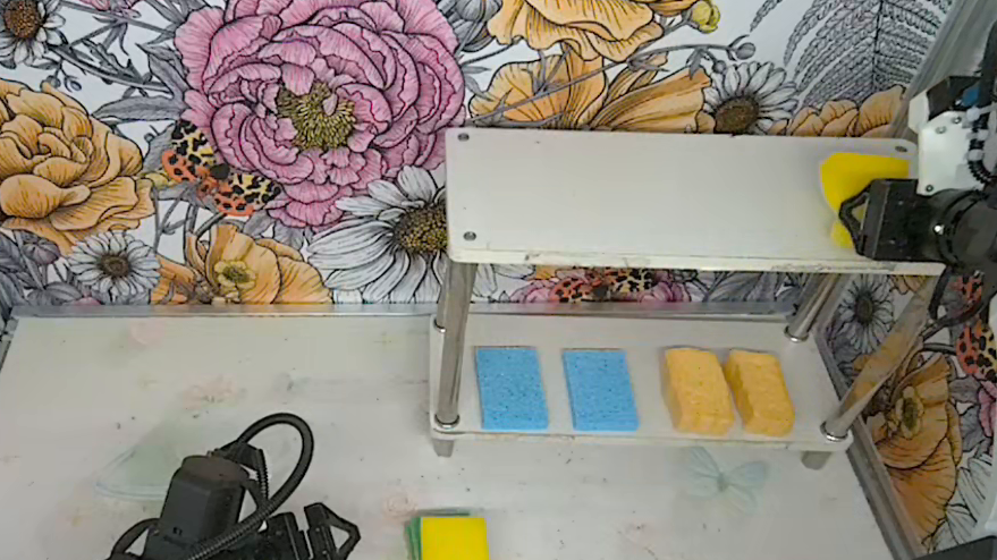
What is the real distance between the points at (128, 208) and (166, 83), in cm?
19.9
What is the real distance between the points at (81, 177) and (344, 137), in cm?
34.9
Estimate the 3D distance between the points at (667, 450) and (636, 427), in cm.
8.5
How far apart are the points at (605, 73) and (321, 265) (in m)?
0.455
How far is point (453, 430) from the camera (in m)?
1.029
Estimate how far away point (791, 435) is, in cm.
102.3
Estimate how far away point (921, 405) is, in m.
1.062
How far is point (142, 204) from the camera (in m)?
1.155
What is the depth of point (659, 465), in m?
1.075
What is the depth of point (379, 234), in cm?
119.8
